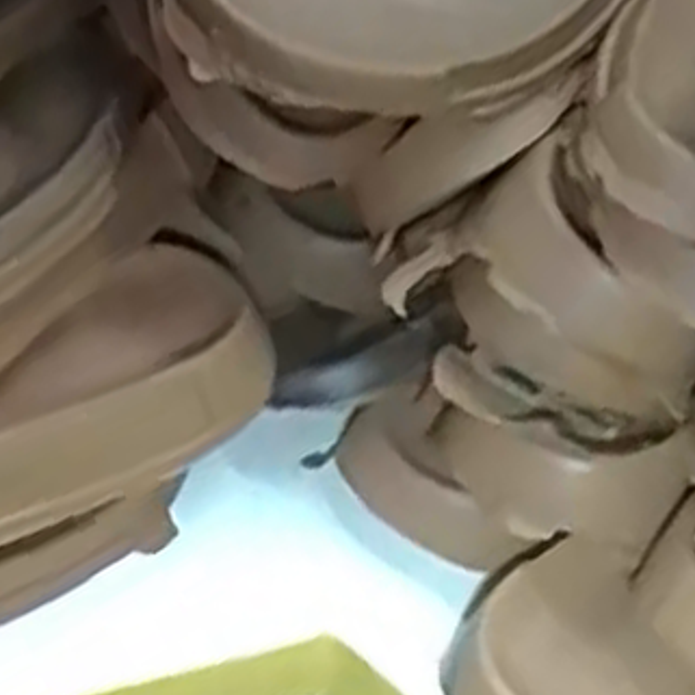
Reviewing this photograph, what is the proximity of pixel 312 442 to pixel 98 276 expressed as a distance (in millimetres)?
112

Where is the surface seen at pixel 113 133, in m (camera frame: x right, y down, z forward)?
(-0.072, -0.066, 0.459)

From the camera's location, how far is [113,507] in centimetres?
48.0

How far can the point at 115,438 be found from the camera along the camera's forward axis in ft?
1.47

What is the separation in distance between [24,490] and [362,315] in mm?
144

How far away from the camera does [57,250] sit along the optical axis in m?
0.44

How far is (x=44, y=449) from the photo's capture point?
43.4cm

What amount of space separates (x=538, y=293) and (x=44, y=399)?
147mm

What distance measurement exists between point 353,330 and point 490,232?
0.09 m

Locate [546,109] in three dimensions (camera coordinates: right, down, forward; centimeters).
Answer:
(6.0, -7.3, 46.3)

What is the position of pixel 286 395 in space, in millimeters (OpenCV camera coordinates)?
(-20, 16, 496)

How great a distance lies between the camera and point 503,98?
0.45 m

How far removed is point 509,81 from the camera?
1.468ft

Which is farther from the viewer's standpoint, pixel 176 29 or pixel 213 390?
pixel 213 390

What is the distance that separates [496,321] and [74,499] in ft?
0.46

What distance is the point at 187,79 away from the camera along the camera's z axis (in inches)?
16.73

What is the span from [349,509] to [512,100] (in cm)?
15.3

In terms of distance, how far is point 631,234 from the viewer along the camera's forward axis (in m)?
0.41

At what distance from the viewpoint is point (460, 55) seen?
0.43 meters
